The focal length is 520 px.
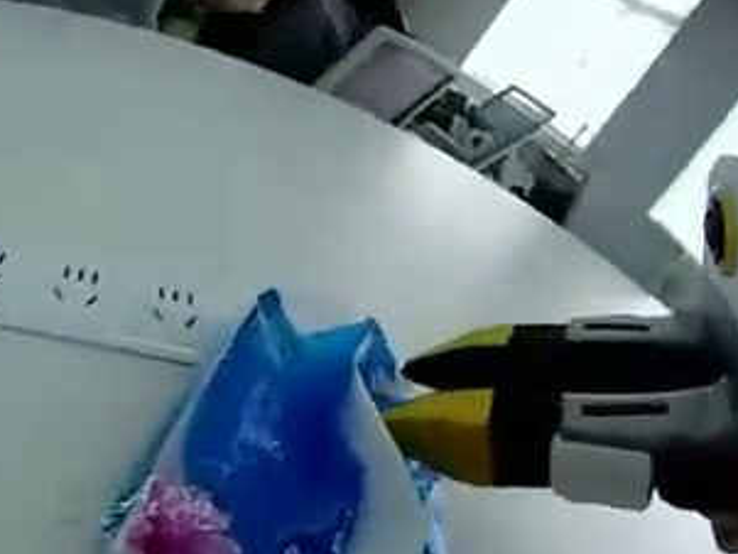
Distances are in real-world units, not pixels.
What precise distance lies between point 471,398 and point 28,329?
16.4 centimetres

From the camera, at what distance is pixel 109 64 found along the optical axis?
43.9cm

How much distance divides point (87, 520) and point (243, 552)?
0.051 meters

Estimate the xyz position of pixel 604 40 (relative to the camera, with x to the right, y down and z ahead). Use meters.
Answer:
(1.628, -1.764, 3.156)

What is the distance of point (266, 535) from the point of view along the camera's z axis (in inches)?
4.70

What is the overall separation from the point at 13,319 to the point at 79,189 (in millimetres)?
110

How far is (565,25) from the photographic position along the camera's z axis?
3.487 metres

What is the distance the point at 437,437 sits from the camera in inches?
6.61

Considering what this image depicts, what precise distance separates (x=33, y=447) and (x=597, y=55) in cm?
386.5

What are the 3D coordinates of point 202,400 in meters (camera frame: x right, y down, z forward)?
(-0.050, 0.036, 0.147)

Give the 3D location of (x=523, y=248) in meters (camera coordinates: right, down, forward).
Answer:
(0.175, -0.037, 0.578)

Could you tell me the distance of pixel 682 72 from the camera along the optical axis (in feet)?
8.318

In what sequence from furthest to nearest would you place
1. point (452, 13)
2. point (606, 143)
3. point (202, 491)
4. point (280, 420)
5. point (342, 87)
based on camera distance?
point (452, 13), point (606, 143), point (342, 87), point (280, 420), point (202, 491)

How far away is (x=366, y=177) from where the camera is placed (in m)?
0.482

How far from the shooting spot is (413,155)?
652 millimetres

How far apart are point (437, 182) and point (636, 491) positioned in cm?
50.7

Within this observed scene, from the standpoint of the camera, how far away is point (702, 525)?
0.318 m

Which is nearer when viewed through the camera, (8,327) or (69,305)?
(8,327)

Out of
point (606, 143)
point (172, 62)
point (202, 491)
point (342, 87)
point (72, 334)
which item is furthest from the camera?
point (606, 143)

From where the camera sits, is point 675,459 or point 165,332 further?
point 165,332

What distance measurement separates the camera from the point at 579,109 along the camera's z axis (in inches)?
127.14

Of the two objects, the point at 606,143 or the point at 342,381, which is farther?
the point at 606,143

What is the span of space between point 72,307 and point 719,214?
0.771 ft
